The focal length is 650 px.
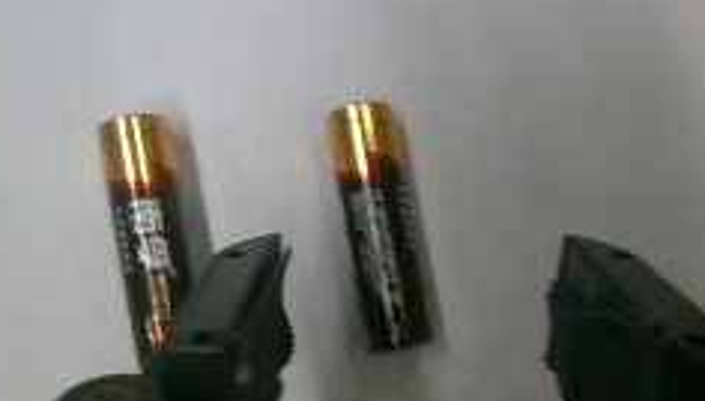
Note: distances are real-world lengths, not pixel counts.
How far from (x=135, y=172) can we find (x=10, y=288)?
0.128 ft

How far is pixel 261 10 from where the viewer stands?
5.85 inches

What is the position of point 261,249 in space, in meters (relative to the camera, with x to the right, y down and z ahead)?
(-0.013, 0.007, 0.095)

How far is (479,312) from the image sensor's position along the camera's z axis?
0.137 meters

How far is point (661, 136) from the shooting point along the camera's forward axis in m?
0.146

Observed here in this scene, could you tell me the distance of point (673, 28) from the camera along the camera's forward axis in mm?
151

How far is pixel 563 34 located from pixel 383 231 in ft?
0.209

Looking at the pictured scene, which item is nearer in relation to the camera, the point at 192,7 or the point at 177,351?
the point at 177,351

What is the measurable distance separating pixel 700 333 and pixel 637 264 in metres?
0.018

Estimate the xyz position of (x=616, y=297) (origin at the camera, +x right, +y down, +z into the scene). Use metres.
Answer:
(0.034, 0.013, 0.082)

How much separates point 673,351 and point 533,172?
3.05 inches

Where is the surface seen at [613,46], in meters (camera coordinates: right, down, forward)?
(0.059, -0.035, 0.150)

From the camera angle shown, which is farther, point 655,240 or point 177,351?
point 655,240

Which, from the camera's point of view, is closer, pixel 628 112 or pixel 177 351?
pixel 177 351

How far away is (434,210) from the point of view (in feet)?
0.464

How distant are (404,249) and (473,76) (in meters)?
0.045

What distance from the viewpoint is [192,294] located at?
0.268 feet

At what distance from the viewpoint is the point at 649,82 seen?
0.148 metres

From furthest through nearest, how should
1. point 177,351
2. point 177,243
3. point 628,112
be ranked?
1. point 628,112
2. point 177,243
3. point 177,351

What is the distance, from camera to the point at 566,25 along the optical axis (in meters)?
0.150

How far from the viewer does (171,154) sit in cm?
13.3

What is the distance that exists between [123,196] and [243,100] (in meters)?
0.034

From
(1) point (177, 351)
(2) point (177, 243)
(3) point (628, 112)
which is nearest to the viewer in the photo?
(1) point (177, 351)
